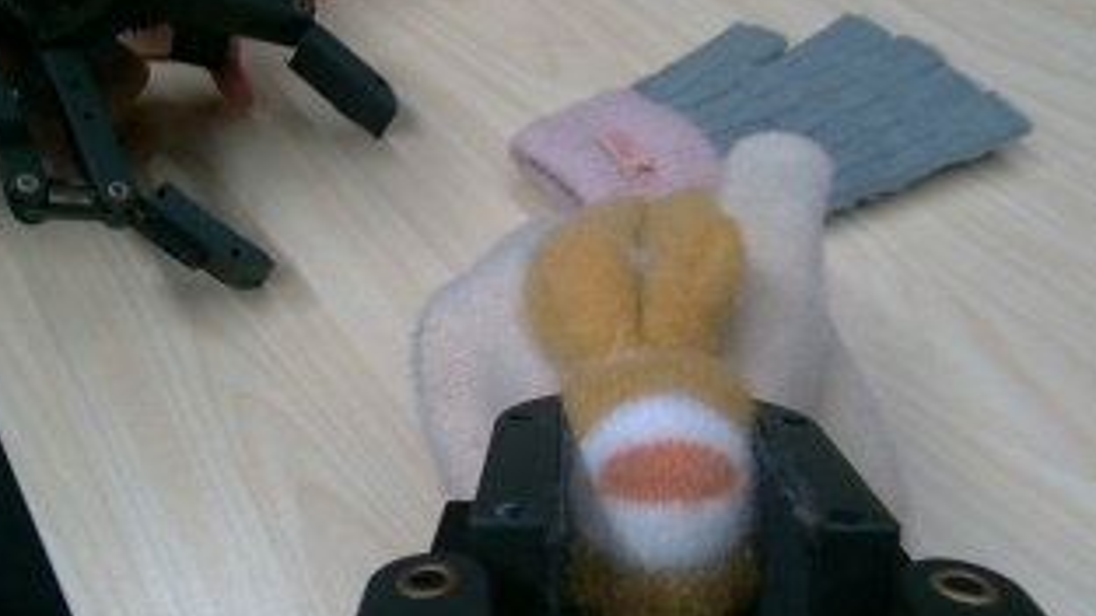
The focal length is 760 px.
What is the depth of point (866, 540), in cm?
6.9
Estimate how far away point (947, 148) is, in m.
0.245
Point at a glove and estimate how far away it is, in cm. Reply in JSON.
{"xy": [859, 89], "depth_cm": 26.6}
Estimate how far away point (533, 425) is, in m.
0.090
